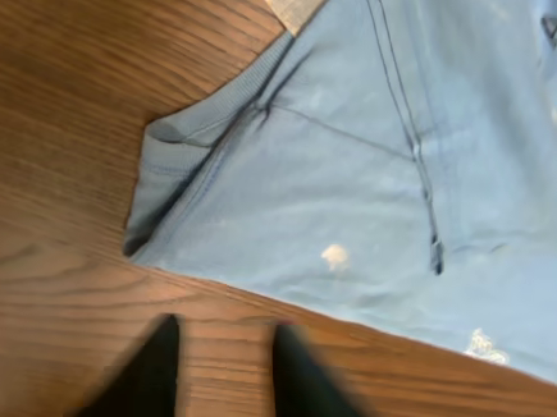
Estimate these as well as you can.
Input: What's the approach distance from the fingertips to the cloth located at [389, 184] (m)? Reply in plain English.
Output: Roughly 0.128 m ahead of the tips.
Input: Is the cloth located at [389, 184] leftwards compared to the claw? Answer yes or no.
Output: No
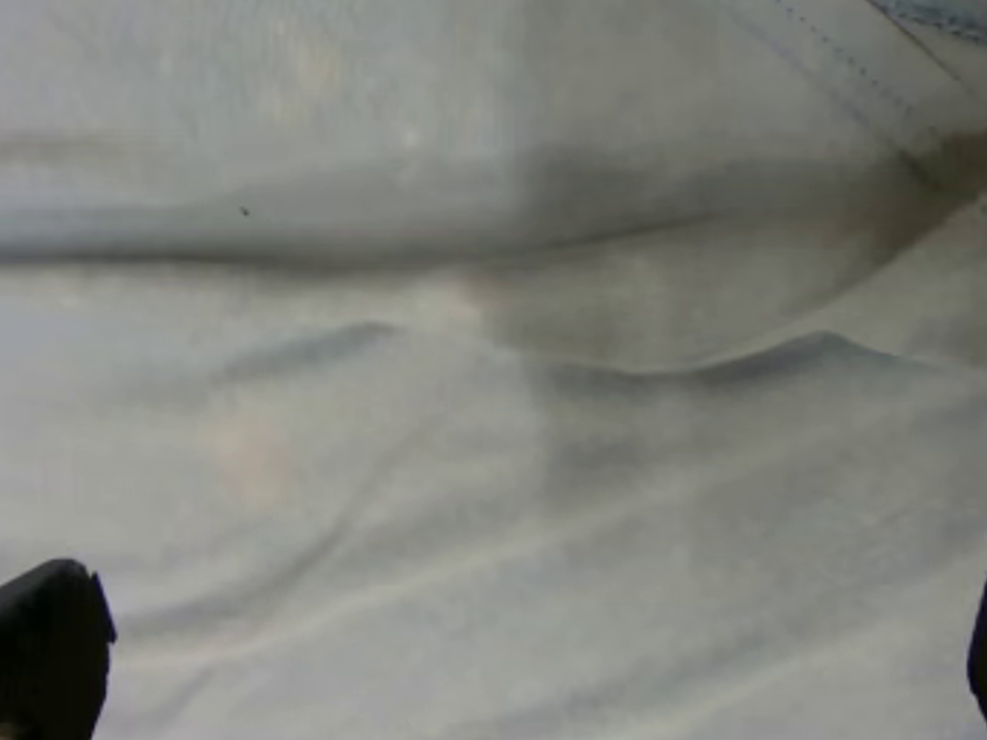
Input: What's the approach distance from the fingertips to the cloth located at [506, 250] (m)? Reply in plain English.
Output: Roughly 0.107 m ahead of the tips.
